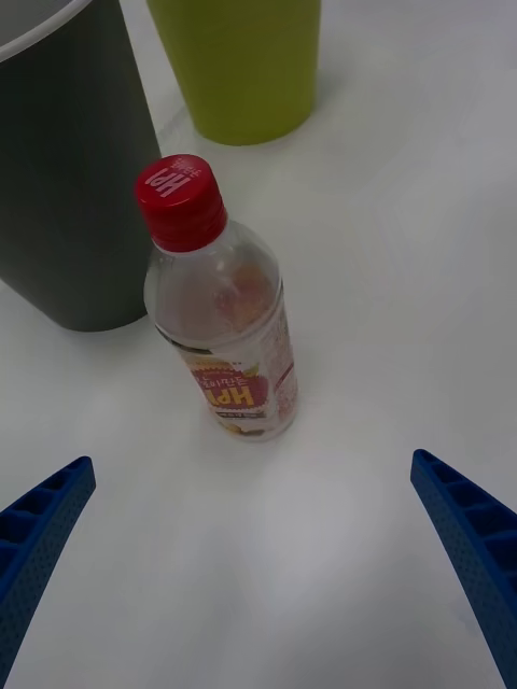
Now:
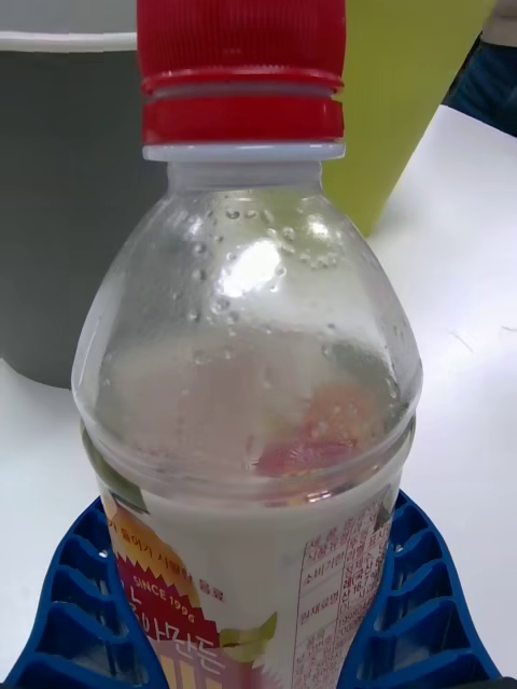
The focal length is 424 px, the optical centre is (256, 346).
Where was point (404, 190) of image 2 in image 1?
[336, 51]
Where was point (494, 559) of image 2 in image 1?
[488, 322]
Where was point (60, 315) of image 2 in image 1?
[86, 262]
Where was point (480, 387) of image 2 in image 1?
[449, 197]
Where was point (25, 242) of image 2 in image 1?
[38, 210]
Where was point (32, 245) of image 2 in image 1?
[44, 210]
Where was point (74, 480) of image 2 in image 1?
[149, 383]
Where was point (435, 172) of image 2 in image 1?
[362, 19]
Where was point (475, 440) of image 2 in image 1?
[453, 241]
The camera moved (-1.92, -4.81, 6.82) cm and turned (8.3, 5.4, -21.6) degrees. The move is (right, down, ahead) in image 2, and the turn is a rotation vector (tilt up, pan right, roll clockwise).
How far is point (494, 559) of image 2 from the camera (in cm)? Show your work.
In image 1: (488, 322)
Lens distortion: small
With the camera's turn undone = (488, 322) rotated by (-8.3, -5.4, 21.6) degrees = (424, 459)
Parallax in y = 459 - 559 = -100 px
Pixels from centre = 459 - 346 = 113 px
Depth = (focal length * move down - pixels from centre * move ahead) / parallax = (424 * (-4.81) - 113 * 6.82) / (-100) = (-2039.44 - 770.66) / (-100) = -2810.1 / (-100) = 28.1 cm
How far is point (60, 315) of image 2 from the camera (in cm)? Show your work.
In image 1: (86, 262)
Lens distortion: small
With the camera's turn undone = (86, 262) rotated by (-8.3, -5.4, 21.6) degrees = (77, 257)
Parallax in y = 257 - 315 = -58 px
Pixels from centre = 257 - 346 = -89 px
Depth = (focal length * move down - pixels from centre * move ahead) / parallax = (424 * (-4.81) - (-89) * 6.82) / (-58) = (-2039.44 - (-606.98)) / (-58) = -1432.46 / (-58) = 24.7 cm
